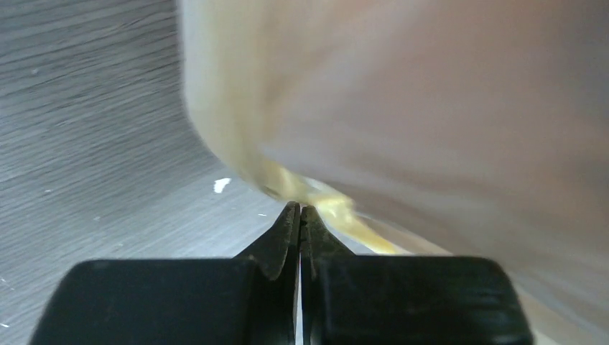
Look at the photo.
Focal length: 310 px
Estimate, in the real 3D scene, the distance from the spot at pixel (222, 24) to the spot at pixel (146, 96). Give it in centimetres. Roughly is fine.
5 centimetres
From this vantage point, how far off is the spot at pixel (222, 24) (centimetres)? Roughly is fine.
15 centimetres
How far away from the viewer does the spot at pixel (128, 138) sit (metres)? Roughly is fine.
0.15 metres
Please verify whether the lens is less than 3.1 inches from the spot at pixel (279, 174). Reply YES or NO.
NO
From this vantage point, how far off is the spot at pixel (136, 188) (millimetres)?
156 millimetres
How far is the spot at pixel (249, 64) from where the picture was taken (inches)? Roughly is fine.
7 inches
